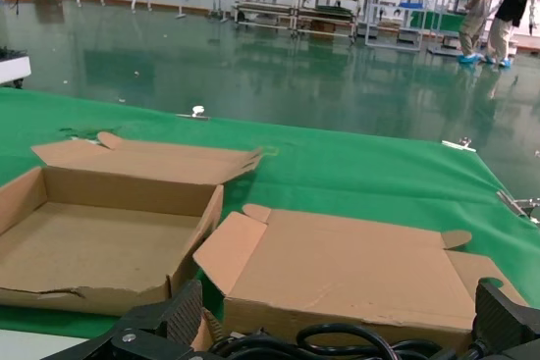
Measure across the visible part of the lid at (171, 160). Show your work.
Physical size: about 31.1 cm
Edges: (40, 146), (252, 169)
Size in the image = sqrt((252 - 40)^2 + (169 - 146)^2) = 213 px
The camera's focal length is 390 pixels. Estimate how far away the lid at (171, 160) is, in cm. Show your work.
Depth = focal length * physical size / size in the image = 390 * 31.1 / 213 = 56.9 cm
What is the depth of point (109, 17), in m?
5.88
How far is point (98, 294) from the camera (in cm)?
33.2
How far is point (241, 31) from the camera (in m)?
6.07
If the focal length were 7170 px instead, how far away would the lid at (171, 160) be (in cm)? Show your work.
Depth = focal length * physical size / size in the image = 7170 * 31.1 / 213 = 1046.9 cm
